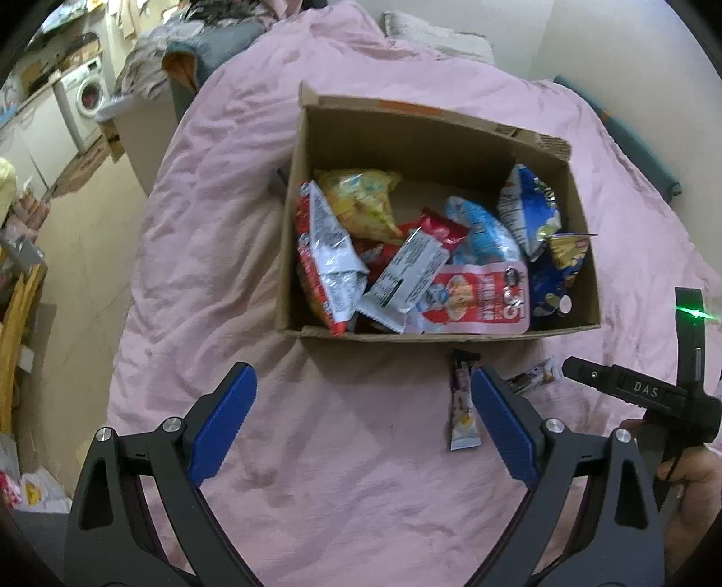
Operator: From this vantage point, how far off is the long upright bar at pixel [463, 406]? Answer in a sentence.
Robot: From the viewpoint of this photo, the long upright bar at pixel [463, 406] is 8.4 in away.
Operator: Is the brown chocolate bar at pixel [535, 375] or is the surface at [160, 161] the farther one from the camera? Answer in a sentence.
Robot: When the brown chocolate bar at pixel [535, 375] and the surface at [160, 161] are compared by camera distance, the farther is the surface at [160, 161].
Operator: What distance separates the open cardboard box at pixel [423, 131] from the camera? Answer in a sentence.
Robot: The camera is separated from the open cardboard box at pixel [423, 131] by 8.5 in.
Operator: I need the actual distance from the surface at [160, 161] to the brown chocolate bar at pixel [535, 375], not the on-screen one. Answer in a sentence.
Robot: Taking depth into account, the surface at [160, 161] and the brown chocolate bar at pixel [535, 375] are 38.2 in apart.
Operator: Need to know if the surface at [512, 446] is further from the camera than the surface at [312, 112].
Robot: no
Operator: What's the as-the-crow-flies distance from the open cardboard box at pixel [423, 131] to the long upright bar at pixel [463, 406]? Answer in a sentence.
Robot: The segment joining the open cardboard box at pixel [423, 131] and the long upright bar at pixel [463, 406] has a length of 9.6 in.
